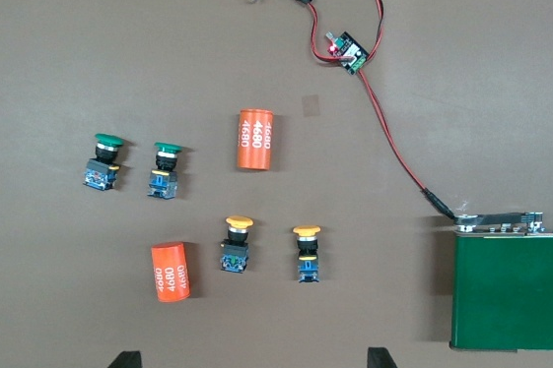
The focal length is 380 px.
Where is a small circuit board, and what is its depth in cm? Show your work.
Position in the image: (344, 46)
Endpoints: (328, 32), (362, 66)
Apparent size = sqrt((362 - 328)**2 + (66 - 32)**2) = 48 px
Actual size ~ 6.8 cm
Distance from the camera = focal length * actual size / apparent size = 380 * 6.8 / 48 = 53.8 cm
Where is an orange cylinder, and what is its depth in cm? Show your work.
Position in the image: (254, 123)
Endpoints: (253, 168), (256, 109)
Apparent size = sqrt((256 - 253)**2 + (168 - 109)**2) = 59 px
Actual size ~ 7.9 cm
Distance from the camera = focal length * actual size / apparent size = 380 * 7.9 / 59 = 50.9 cm
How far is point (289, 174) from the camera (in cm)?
55.7
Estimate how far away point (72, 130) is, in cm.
57.3
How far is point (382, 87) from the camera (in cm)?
53.2
